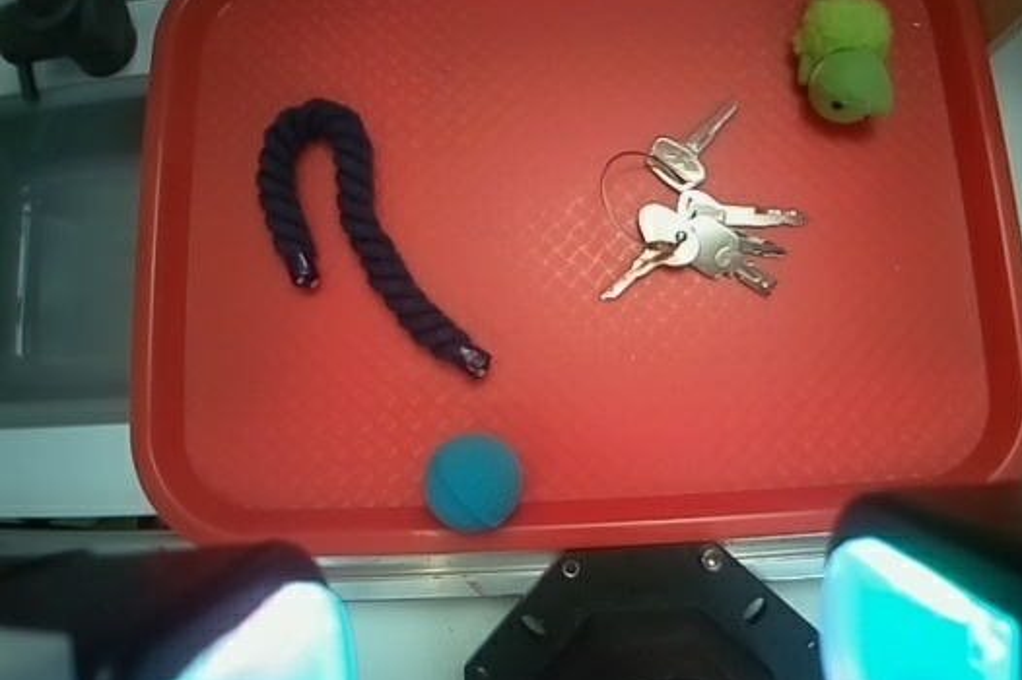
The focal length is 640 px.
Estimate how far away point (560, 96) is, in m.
0.330
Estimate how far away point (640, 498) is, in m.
0.304
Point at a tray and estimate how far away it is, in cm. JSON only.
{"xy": [583, 523], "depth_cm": 28.9}
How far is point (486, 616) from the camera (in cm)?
30.2
